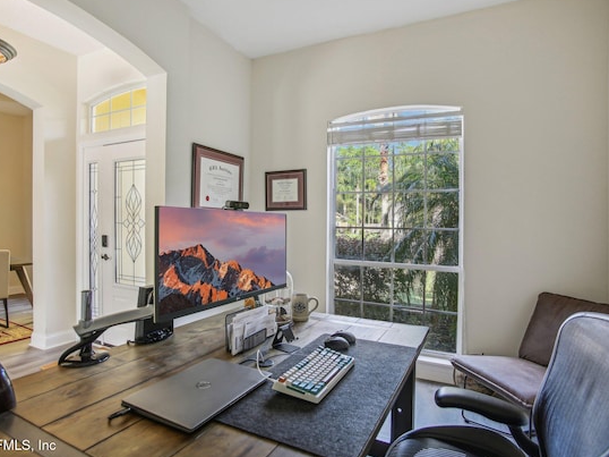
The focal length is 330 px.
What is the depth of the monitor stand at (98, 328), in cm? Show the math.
Edge pixels: (58, 364), (152, 306)
Real span ≈ 40.8 cm
Span in the image = sqrt((152 - 58)^2 + (364 - 306)^2) = 110 px
Depth = focal length * real span / span in the image = 330 * 40.8 / 110 = 122.4 cm
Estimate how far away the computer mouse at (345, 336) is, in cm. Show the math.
Edge pixels: (333, 332), (356, 343)
Real span ≈ 11.2 cm
Span in the image = sqrt((356 - 333)^2 + (343 - 332)^2) = 25 px
Depth = focal length * real span / span in the image = 330 * 11.2 / 25 = 147.8 cm
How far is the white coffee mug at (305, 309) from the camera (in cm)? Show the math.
Edge pixels: (304, 293), (304, 322)
Real span ≈ 16.4 cm
Span in the image = 322 - 293 = 29 px
Depth = focal length * real span / span in the image = 330 * 16.4 / 29 = 186.6 cm
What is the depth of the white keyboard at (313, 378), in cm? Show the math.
Edge pixels: (271, 387), (354, 358)
Real span ≈ 29.0 cm
Span in the image = sqrt((354 - 271)^2 + (387 - 358)^2) = 88 px
Depth = focal length * real span / span in the image = 330 * 29.0 / 88 = 108.8 cm
